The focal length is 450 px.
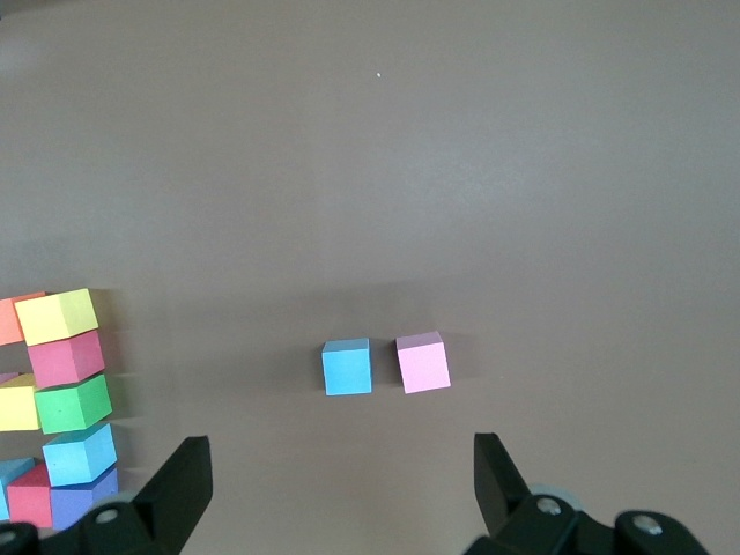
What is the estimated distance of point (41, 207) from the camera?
636 millimetres

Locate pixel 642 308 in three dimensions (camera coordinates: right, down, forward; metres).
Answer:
(0.376, 0.040, 0.619)

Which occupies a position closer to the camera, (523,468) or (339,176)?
(339,176)

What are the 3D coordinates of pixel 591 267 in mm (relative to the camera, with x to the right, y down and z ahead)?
(302, -16, 615)

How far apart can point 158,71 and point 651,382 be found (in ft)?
2.667

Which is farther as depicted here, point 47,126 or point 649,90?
point 47,126

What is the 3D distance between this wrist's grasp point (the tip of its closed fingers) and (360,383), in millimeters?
434

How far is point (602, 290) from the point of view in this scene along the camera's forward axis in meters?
0.619

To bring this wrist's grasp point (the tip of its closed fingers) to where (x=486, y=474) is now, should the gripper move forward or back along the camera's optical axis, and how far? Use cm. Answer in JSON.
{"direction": "back", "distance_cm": 2.6}

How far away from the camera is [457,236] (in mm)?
618

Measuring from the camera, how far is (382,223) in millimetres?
620

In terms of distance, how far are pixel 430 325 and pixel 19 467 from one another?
2.104 ft

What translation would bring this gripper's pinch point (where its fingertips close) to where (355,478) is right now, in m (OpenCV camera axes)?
(-0.015, 0.238, 0.505)

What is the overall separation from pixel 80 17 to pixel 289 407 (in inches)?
24.08

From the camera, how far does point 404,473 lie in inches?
26.17

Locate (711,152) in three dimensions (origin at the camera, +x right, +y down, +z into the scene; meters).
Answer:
(0.451, -0.169, 0.590)

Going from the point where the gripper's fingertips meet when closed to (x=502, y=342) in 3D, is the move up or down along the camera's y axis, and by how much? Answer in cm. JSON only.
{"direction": "down", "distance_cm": 3.0}

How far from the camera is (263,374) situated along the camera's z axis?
654mm

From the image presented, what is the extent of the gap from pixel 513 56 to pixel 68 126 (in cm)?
61.8

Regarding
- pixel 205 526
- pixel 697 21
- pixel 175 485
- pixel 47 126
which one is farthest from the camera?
pixel 205 526

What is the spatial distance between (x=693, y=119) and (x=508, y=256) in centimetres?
29.8

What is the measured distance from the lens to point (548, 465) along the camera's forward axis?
2.145 feet

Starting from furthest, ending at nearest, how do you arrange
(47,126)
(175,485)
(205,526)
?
(205,526)
(47,126)
(175,485)

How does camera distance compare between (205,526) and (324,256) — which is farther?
(205,526)

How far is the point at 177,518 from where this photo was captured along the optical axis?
12.5 centimetres

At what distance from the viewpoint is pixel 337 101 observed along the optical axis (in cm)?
60.1

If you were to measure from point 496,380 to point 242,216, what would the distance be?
0.430 metres
